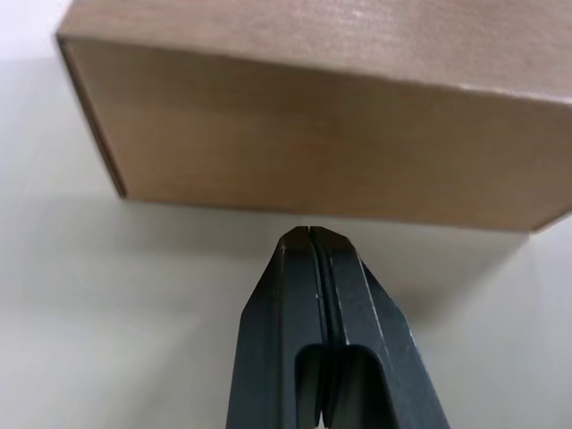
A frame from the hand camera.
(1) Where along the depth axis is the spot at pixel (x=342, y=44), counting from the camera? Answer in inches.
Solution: Roughly 2.7 in from the viewpoint.
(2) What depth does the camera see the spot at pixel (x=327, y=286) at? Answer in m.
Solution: Roughly 0.066 m.
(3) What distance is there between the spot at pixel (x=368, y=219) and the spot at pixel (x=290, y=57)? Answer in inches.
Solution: Estimated: 2.7 in.
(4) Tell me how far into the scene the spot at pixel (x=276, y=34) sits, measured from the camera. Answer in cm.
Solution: Estimated at 6.7 cm.
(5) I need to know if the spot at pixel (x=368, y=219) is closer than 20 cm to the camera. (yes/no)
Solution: yes
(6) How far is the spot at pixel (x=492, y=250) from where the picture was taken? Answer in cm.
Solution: I'd say 12.5 cm.
